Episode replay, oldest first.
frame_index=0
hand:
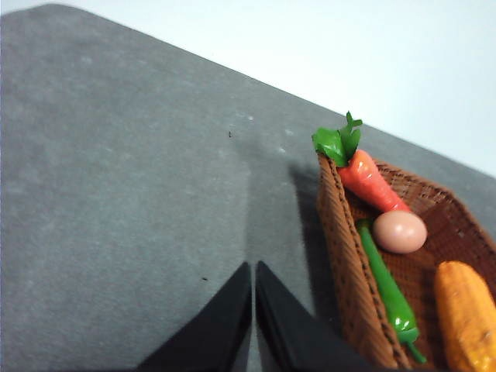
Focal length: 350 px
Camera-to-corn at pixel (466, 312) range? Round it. around 0.28 metres
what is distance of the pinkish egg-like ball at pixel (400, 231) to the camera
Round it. around 0.36 metres
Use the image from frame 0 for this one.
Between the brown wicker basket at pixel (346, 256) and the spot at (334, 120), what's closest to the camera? the brown wicker basket at pixel (346, 256)
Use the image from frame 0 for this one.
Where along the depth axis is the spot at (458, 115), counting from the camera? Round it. around 0.79 metres
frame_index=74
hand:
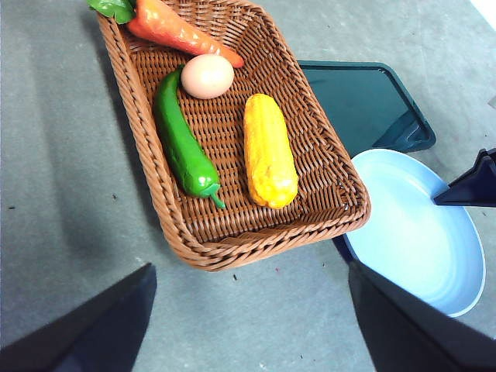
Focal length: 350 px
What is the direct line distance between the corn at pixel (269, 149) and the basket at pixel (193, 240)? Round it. around 0.12 metres
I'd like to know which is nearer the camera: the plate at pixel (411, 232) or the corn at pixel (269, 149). the corn
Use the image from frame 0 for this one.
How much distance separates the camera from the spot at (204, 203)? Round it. around 0.35 metres
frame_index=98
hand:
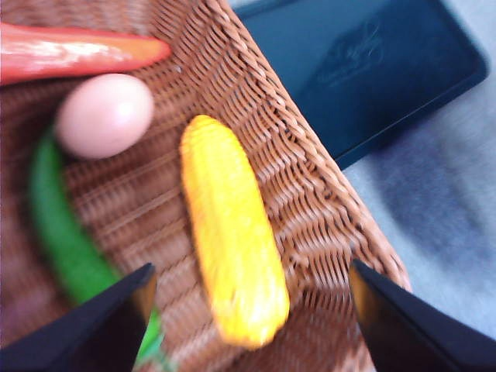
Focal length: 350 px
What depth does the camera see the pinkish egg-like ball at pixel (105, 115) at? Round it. around 0.21 metres
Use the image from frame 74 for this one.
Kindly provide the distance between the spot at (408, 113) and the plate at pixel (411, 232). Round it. around 0.22 metres
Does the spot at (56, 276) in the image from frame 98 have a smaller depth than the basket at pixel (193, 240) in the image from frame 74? yes
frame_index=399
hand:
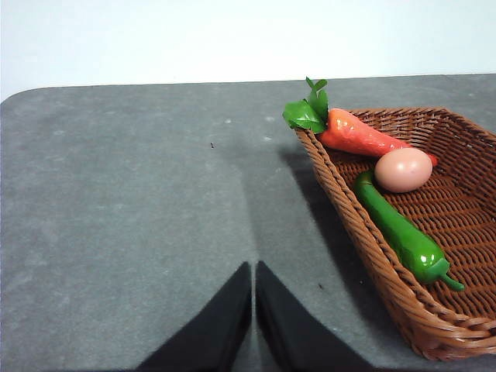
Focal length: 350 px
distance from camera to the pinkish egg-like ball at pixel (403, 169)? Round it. around 0.34 metres
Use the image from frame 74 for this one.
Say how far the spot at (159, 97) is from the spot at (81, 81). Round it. around 0.09 metres
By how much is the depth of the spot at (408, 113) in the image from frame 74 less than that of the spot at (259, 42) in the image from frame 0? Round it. 0.16 metres
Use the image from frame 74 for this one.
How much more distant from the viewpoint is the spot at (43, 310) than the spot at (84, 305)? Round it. around 0.16 metres
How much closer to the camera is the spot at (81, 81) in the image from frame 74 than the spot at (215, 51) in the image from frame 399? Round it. 0.35 metres
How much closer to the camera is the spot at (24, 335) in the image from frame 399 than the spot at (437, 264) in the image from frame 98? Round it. 0.05 metres
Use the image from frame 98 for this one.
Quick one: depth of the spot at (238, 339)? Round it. around 0.19 metres
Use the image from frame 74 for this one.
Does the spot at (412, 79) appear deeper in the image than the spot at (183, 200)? yes
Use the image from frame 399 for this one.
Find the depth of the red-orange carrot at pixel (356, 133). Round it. around 0.37 metres
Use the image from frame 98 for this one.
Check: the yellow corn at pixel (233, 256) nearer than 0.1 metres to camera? no
